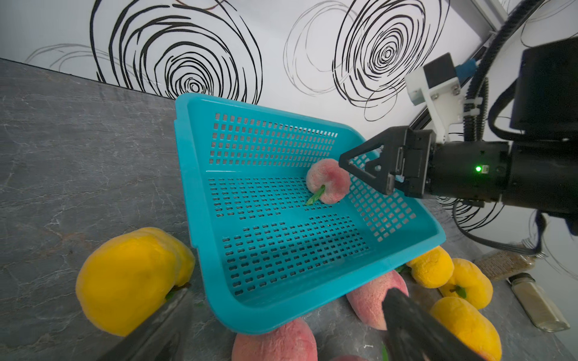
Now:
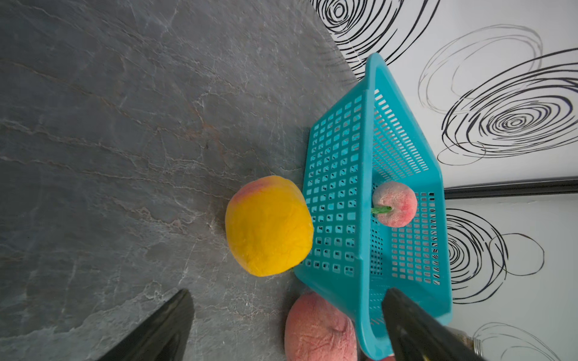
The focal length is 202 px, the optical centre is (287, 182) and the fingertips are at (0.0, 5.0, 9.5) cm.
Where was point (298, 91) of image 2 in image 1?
[175, 157]
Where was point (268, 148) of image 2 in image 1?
[151, 216]
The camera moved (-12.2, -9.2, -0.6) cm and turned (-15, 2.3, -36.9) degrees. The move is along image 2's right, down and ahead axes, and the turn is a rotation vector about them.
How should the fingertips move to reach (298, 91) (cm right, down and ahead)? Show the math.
In image 1: (175, 157)
Lens distortion: small
Without the rotation = (175, 157) rotated by (15, -2.3, 36.9) degrees = (212, 26)
Shift in x = 212 - 298 = -86 px
Pixels from centre = 212 - 287 = -75 px
Depth = (focal length * move right - pixels from centre * move ahead) / shift = (202 * (-12.2) - (-75) * (-0.6)) / (-86) = (-2464.4 - 45) / (-86) = -2509.4 / (-86) = 29.2 cm
Right of the camera ~ 1.7 cm
Down from the camera ~ -12.3 cm
Offset = (right, down, depth) - fingertips = (1.7, -12.3, 29.2) - (0.0, 5.0, 9.5) = (1.7, -17.3, 19.7) cm
Between the fingers? no
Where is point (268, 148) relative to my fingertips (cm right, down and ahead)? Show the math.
In image 1: (151, 216)
Lens distortion: small
Without the rotation = (151, 216) rotated by (15, -2.3, 36.9) degrees = (157, 68)
Shift in x = 157 - 268 = -111 px
Pixels from centre = 157 - 287 = -130 px
Depth = (focal length * move right - pixels from centre * move ahead) / shift = (202 * (-12.2) - (-130) * (-0.6)) / (-111) = (-2464.4 - 78) / (-111) = -2542.4 / (-111) = 22.9 cm
Right of the camera ~ -2.2 cm
Down from the camera ~ -3.6 cm
Offset = (right, down, depth) - fingertips = (-2.2, -3.6, 22.9) - (0.0, 5.0, 9.5) = (-2.2, -8.6, 13.4) cm
Between the fingers? no
